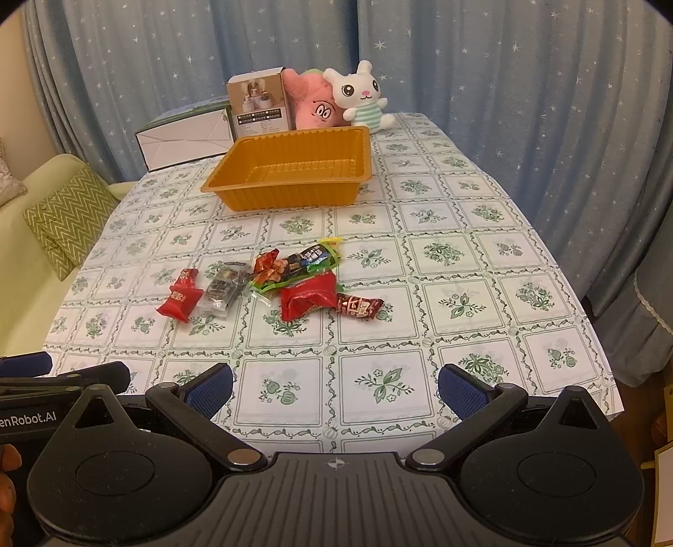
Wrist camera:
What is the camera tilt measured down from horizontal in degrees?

45

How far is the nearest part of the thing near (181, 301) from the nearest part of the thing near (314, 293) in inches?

4.5

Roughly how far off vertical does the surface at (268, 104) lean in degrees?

2

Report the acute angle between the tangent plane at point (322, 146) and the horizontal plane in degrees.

80

